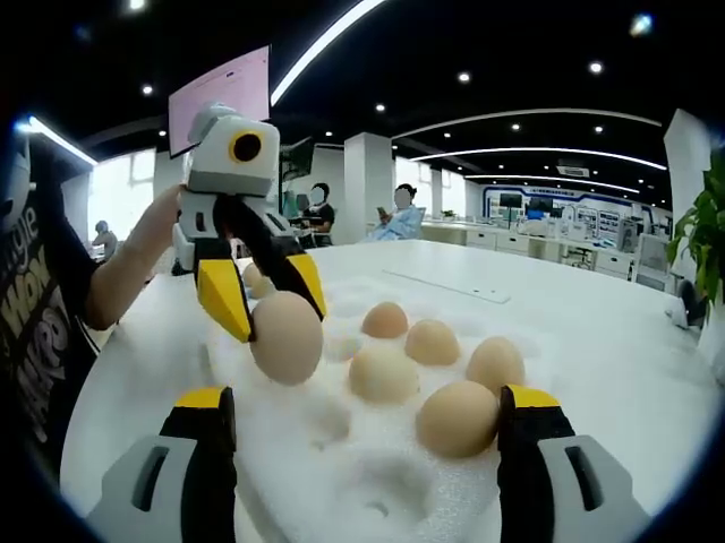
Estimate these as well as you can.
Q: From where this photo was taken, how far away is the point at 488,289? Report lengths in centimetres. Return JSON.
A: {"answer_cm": 41.7}
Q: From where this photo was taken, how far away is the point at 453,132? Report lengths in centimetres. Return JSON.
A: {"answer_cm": 396.5}
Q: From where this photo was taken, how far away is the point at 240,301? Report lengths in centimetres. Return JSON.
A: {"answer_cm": 10.6}
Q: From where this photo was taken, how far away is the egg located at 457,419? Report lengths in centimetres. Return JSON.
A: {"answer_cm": 8.6}
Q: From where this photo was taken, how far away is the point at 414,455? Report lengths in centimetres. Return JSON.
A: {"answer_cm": 8.3}
